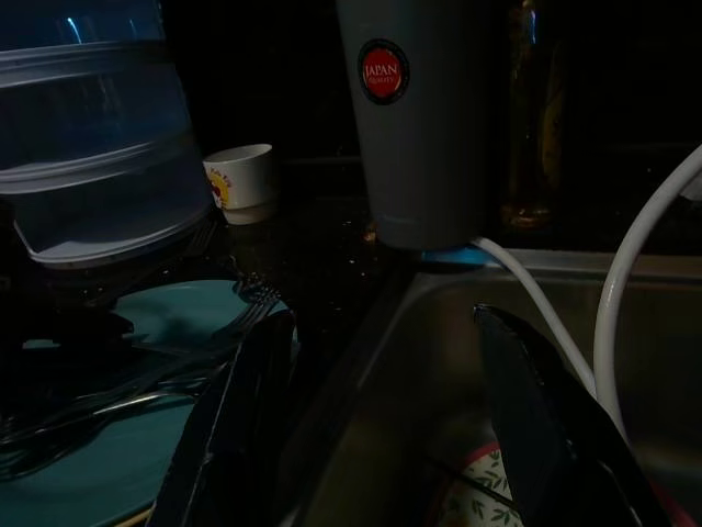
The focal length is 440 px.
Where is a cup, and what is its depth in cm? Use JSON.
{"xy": [242, 178], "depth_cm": 51.6}
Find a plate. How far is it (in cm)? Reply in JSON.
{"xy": [95, 488], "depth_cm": 20.7}
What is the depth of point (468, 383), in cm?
44.1
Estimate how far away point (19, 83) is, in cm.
43.8
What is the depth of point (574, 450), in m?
0.065
